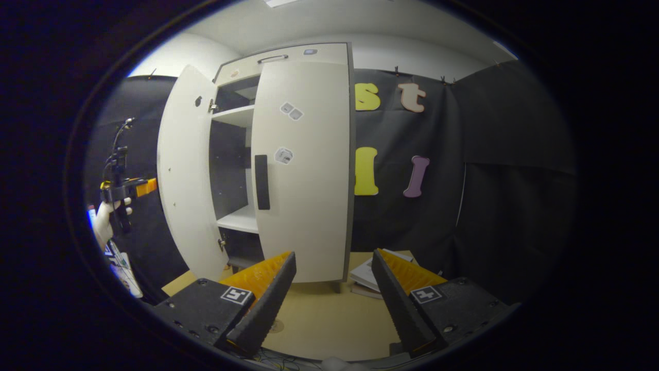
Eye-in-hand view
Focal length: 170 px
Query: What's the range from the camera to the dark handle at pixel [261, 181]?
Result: 40.0 cm
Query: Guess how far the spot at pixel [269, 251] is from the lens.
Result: 46.8 cm
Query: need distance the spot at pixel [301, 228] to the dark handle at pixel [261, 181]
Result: 18.6 cm
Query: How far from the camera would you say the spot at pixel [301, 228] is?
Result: 45.9 cm
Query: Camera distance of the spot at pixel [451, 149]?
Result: 83.7 cm
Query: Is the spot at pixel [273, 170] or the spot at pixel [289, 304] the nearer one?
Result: the spot at pixel [273, 170]
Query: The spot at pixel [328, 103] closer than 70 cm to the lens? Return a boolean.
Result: true
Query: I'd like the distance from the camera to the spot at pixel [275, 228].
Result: 45.5 cm
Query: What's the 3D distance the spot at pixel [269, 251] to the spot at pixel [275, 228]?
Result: 10.1 cm
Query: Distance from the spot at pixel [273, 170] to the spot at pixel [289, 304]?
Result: 59.2 cm
